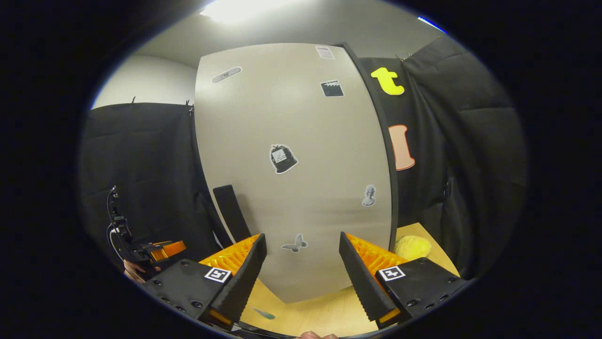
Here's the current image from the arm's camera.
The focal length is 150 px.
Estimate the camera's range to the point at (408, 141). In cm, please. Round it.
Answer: 70 cm
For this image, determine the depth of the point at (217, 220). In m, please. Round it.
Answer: 1.06 m
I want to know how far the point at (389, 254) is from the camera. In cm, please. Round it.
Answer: 9 cm
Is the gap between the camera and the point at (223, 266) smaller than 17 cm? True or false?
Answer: true
